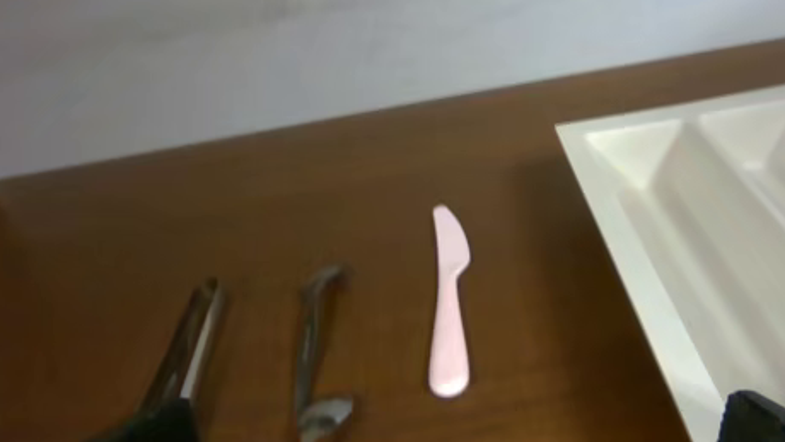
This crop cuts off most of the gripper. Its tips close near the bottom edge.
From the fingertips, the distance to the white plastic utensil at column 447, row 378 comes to 8.3 inches.
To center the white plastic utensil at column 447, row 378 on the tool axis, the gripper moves 0.3 inches to the left and 5.2 inches down.
